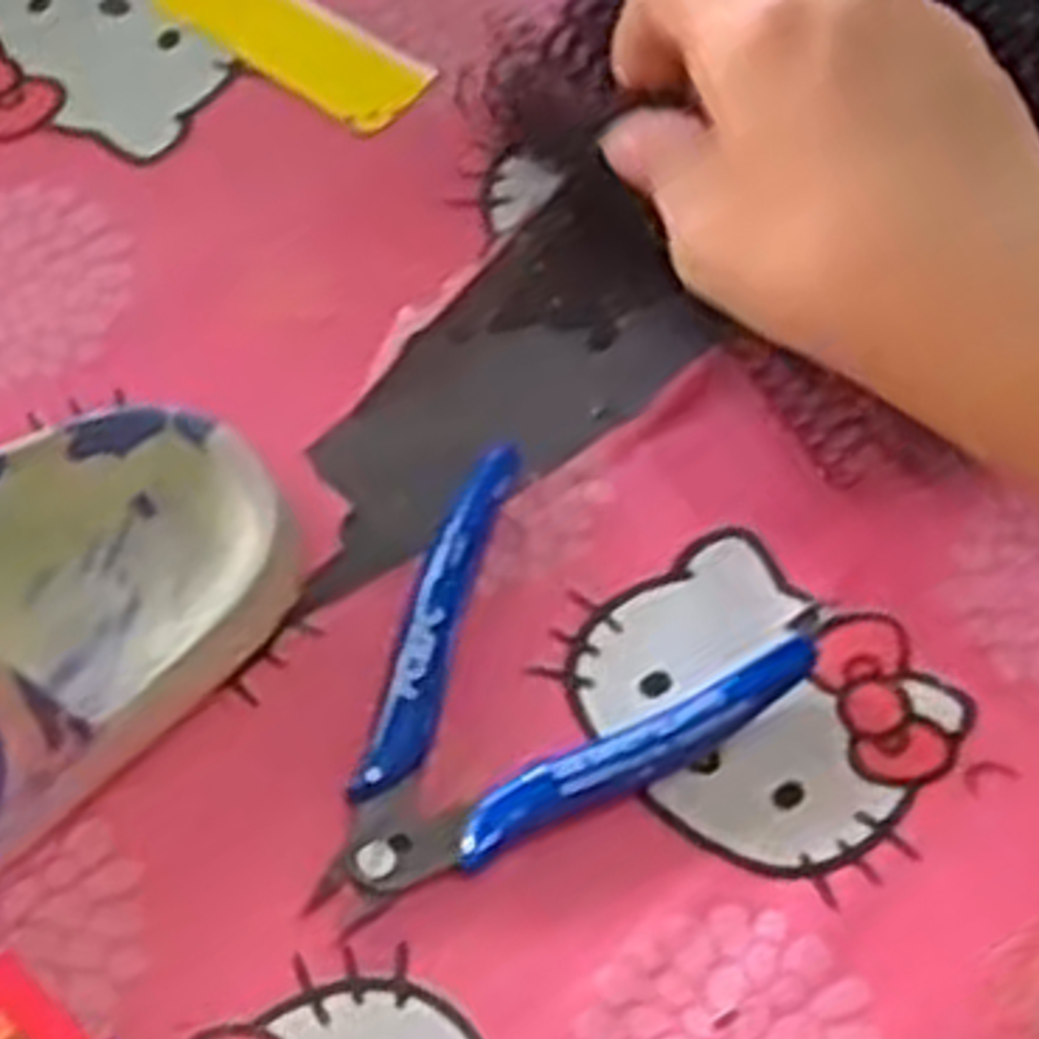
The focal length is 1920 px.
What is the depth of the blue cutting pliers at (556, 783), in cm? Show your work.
Edge pixels: (307, 910), (817, 629)
Physical span across the view ≈ 12.7 cm
Span in pixels = sqrt((817 - 307)^2 + (910 - 629)^2) = 582 px
Depth = focal length * physical span / span in pixels = 1920 * 12.7 / 582 = 41.9 cm
